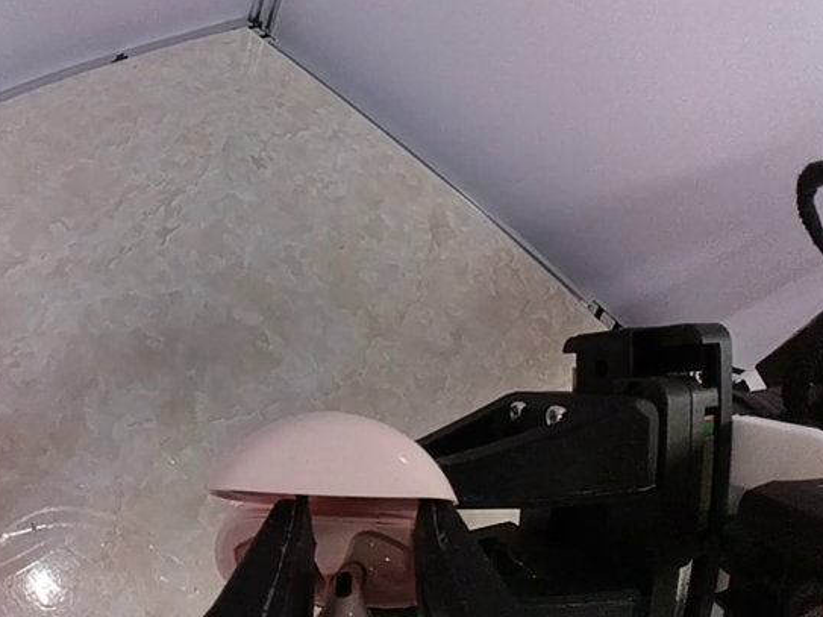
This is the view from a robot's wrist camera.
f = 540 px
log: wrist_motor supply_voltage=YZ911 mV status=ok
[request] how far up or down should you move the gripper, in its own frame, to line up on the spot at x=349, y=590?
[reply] Down by 12 mm.
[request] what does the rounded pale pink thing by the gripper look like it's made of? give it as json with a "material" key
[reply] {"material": "plastic"}
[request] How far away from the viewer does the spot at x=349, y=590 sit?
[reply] Roughly 91 mm.
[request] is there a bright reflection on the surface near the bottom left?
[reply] yes, there's a bright spot of glare in the bottom left corner.
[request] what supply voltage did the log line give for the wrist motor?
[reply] YZ911 mV
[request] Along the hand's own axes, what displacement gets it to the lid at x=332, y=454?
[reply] Left by 5 mm, then up by 15 mm, then forward by 3 mm.
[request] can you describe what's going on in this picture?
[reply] a black gripper reaches in from the lower right, with a rounded pale pink object at its fingers. below it is a mottled beige-grey surface that looks a bit like stone. plain greyish-lilac panels rise along the edges of the surface at the top and right.
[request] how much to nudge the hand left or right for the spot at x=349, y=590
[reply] Left by 3 mm.
